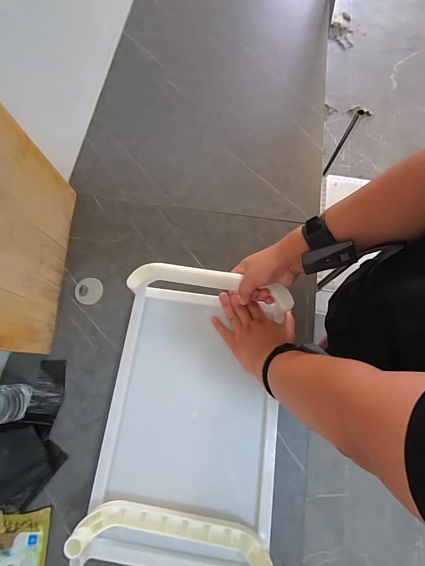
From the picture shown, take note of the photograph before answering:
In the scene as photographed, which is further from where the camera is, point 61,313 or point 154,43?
point 154,43

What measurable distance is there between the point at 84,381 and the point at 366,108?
1.864 meters

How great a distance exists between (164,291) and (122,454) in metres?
0.293

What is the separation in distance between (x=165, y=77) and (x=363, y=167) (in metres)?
1.158

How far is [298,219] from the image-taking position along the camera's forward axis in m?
0.641

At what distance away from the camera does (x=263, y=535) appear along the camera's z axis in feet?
1.470

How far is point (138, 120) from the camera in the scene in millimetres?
717

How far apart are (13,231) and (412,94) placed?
209.1 cm

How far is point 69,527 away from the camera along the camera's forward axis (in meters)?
0.476

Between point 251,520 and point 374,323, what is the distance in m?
0.375

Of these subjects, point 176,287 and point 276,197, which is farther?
point 276,197

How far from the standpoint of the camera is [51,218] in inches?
22.30

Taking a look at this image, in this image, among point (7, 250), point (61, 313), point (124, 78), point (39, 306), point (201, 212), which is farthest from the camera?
point (124, 78)

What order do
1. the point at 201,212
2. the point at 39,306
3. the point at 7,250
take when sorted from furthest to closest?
the point at 201,212
the point at 39,306
the point at 7,250

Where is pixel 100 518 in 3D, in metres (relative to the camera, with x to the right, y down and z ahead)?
(-0.174, 0.365, 0.442)

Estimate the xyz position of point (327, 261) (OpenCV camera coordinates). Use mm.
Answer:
(158, -29, 392)

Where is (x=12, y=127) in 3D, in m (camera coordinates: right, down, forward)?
(-0.317, -0.246, 0.453)

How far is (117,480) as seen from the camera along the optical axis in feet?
1.556

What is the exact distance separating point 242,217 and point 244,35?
21.93 inches

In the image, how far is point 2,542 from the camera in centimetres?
47.4

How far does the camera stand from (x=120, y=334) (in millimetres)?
583

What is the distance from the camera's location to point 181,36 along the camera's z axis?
0.768 meters

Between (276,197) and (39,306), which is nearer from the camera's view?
(39,306)
